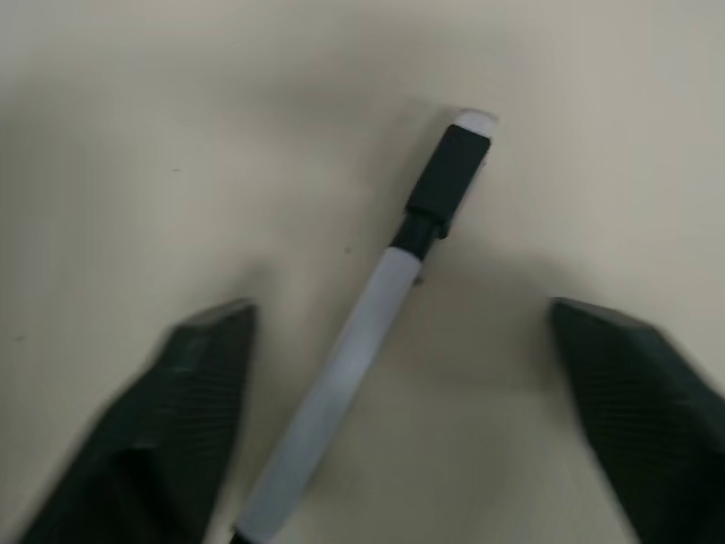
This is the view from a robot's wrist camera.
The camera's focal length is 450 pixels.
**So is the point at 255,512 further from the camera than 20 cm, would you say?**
No.

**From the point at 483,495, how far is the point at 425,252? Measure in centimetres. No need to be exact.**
Approx. 5 cm.

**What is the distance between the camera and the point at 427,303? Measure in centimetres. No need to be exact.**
Approx. 11 cm.

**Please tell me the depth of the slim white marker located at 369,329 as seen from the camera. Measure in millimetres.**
Approx. 96 mm.

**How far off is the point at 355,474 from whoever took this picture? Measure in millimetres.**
Approx. 96 mm.

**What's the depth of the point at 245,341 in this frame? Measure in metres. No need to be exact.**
Approx. 0.09 m.

